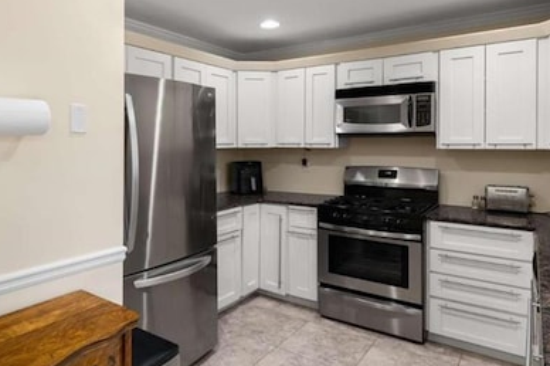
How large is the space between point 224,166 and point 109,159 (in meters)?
2.48

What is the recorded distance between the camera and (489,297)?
120 inches

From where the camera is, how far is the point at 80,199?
167cm

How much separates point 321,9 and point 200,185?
5.49 ft

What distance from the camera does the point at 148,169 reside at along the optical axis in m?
2.24

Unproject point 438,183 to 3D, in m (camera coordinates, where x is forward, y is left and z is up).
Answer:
(3.68, -1.36, 0.02)

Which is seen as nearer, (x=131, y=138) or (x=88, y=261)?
(x=88, y=261)

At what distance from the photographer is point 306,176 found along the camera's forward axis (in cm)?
429

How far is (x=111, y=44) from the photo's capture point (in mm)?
1737

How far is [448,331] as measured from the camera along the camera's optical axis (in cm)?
320

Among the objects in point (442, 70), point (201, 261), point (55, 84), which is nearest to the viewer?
point (55, 84)

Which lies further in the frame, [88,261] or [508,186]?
[508,186]

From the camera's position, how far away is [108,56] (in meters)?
1.73

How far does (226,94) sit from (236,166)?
0.87 meters

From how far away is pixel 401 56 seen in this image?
3.43 m

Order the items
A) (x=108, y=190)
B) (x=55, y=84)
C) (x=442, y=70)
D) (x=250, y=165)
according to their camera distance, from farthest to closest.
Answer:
(x=250, y=165), (x=442, y=70), (x=108, y=190), (x=55, y=84)

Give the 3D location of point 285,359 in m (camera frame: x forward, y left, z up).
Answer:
(2.89, -0.04, -1.20)

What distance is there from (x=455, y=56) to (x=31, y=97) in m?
3.06

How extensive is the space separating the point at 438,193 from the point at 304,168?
1.27m

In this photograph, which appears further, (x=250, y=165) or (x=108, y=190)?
(x=250, y=165)

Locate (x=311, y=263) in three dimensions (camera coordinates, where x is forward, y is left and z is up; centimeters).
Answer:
(367, -29, -69)

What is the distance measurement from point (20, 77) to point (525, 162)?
3527 millimetres

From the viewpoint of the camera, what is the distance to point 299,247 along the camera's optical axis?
3711 mm
